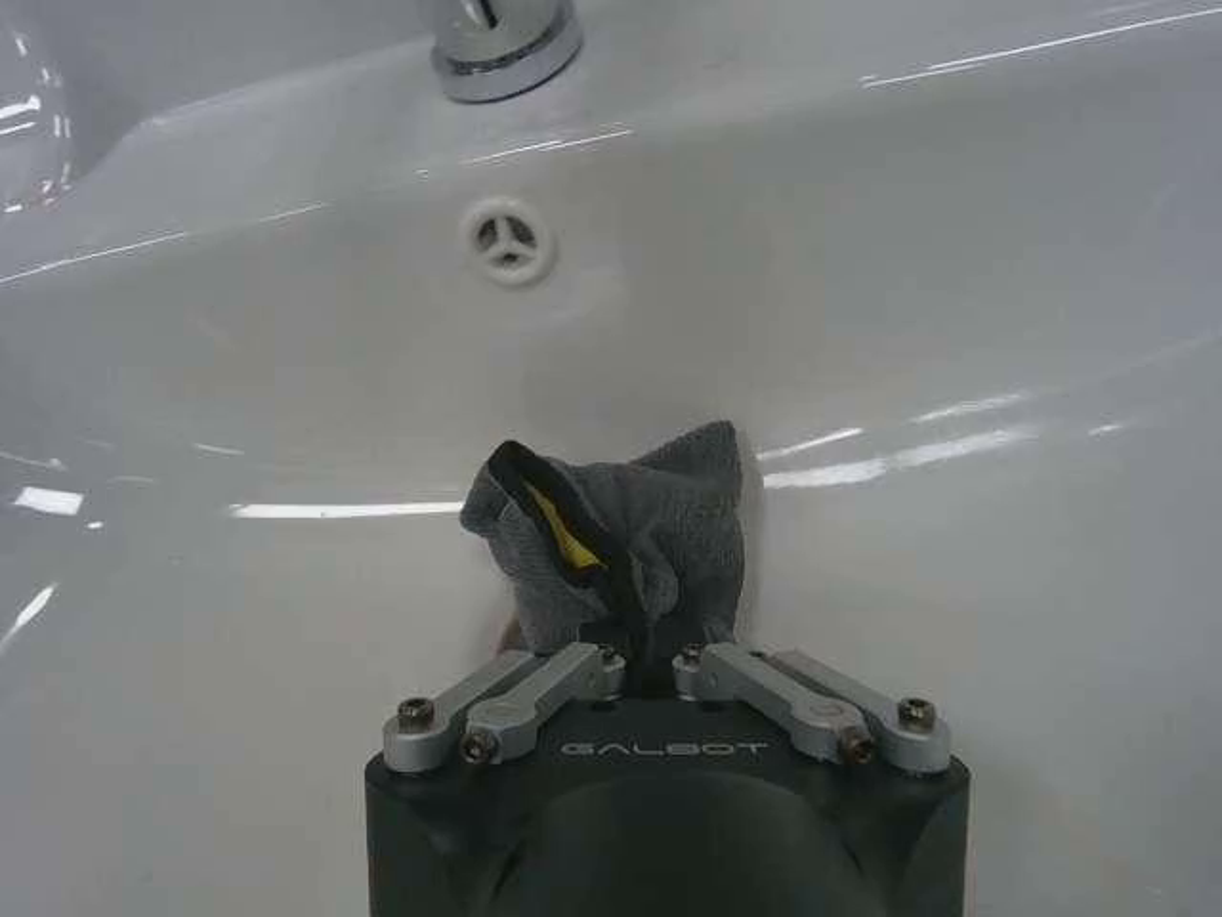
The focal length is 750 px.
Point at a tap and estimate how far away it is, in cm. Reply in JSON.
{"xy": [506, 39], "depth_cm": 23.2}
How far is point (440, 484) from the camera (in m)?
0.288
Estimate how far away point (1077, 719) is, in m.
0.193
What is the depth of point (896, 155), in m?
0.198
